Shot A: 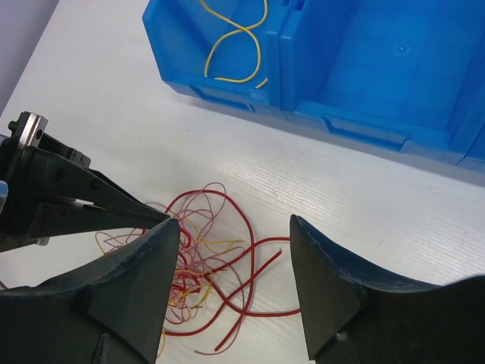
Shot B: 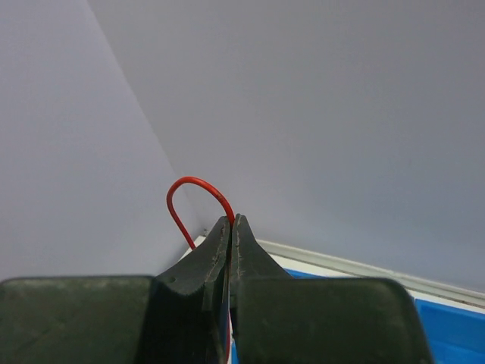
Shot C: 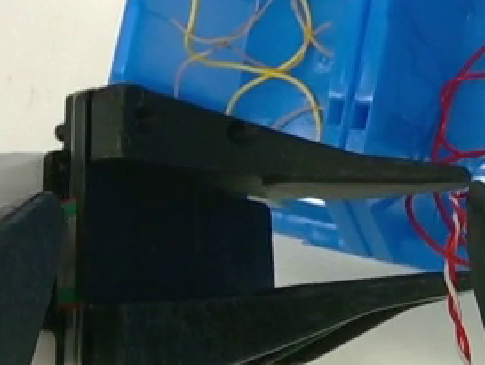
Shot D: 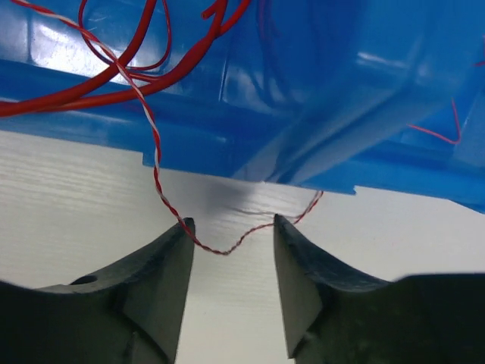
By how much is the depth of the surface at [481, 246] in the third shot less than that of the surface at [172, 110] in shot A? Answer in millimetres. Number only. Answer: 264
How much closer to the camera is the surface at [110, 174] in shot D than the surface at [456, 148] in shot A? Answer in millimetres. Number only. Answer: 69
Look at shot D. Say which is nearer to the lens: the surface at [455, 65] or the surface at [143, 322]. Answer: surface at [455, 65]
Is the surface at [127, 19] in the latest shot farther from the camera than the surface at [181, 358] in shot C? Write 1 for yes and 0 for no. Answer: 0
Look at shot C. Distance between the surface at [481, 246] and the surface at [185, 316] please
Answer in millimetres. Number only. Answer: 90
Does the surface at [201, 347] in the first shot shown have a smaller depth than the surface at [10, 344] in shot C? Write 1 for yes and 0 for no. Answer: 0
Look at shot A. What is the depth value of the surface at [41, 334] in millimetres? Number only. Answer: 54
